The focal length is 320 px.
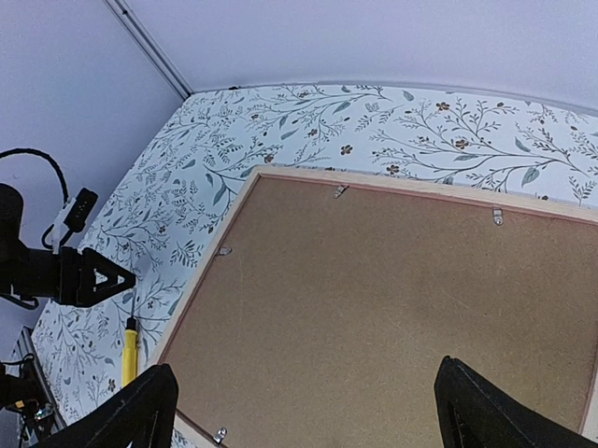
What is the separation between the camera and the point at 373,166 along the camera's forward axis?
0.370m

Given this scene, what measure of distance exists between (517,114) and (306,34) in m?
0.341

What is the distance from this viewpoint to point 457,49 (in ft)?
1.152

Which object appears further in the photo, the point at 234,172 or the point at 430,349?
the point at 234,172

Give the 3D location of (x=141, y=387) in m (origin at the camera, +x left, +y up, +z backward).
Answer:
(0.045, -0.047, -0.074)

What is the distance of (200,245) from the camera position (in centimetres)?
41.6

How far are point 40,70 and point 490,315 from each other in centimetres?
83.9

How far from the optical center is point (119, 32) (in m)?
0.576

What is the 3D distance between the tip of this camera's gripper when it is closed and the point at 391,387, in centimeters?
16.8

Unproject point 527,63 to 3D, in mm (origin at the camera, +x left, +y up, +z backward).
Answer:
(-293, 206, -303)

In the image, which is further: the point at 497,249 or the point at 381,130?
the point at 381,130

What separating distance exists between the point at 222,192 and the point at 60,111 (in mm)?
461

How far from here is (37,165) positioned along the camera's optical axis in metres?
0.517

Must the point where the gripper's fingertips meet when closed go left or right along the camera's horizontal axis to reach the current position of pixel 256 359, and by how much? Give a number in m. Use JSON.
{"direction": "left", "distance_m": 0.043}

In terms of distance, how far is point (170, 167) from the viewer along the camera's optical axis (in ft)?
1.853

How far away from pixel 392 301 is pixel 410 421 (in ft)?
0.344

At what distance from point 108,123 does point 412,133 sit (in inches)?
25.95

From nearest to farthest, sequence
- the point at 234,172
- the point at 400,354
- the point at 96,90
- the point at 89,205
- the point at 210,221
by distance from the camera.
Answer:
the point at 400,354, the point at 89,205, the point at 210,221, the point at 234,172, the point at 96,90

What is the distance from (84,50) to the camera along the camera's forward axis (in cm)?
52.7

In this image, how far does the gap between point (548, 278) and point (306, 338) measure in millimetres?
222

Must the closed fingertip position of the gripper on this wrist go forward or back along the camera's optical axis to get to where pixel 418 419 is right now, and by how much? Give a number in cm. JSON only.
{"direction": "forward", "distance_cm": 10.8}

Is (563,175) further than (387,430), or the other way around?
(563,175)

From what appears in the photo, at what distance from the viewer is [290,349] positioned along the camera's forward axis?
0.276 meters

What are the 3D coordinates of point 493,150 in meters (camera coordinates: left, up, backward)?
(-0.220, 0.082, -0.311)

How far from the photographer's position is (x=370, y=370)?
239mm

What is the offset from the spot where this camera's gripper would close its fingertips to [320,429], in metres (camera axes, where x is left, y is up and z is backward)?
(-0.015, -0.119, -0.132)

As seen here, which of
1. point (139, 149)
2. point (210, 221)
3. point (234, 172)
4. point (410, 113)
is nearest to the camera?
point (410, 113)
